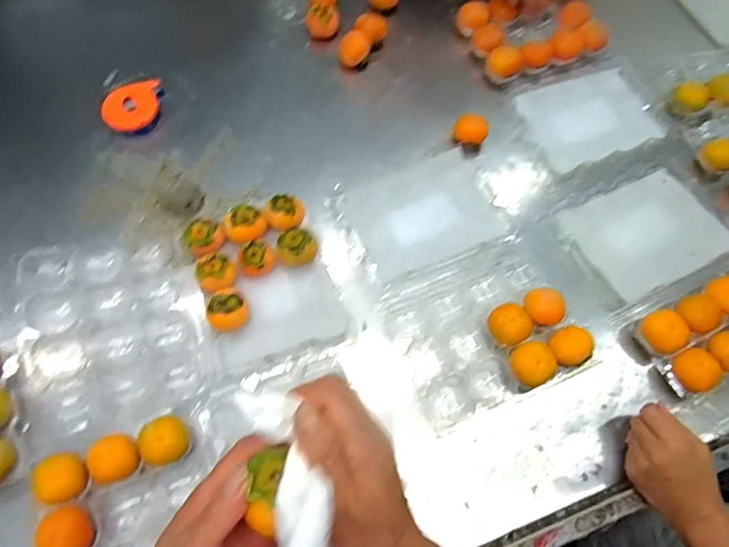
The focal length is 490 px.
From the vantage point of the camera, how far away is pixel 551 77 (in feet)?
2.522

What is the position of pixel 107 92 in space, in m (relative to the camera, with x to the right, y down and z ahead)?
(-0.383, -0.270, 0.737)

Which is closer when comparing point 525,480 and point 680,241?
point 525,480

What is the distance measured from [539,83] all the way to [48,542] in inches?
33.74

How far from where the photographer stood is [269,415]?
305 mm

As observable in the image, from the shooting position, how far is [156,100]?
743mm

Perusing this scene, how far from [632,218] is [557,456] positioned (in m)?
0.348

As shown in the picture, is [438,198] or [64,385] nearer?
[64,385]

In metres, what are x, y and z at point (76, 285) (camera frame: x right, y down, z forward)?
(-0.349, 0.015, 0.599)

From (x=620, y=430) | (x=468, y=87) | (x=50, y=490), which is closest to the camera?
(x=50, y=490)

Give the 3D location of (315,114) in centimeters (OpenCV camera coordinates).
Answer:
(-7.5, -24.3, 75.7)

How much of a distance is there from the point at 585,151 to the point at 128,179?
26.20 inches

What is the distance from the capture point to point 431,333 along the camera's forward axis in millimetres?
614

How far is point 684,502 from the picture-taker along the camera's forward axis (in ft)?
1.624

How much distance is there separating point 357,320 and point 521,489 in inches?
10.55

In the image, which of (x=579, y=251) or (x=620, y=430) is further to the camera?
(x=579, y=251)

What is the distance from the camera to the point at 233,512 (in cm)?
29.4

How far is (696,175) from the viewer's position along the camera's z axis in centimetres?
73.4

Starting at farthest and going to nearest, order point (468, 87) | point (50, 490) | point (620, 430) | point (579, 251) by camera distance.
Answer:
point (468, 87) → point (579, 251) → point (620, 430) → point (50, 490)

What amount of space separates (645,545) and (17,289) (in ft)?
2.963

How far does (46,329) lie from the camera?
56.4 cm

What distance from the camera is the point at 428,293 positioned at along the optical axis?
0.637 meters

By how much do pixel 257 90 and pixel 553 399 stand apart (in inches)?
23.93
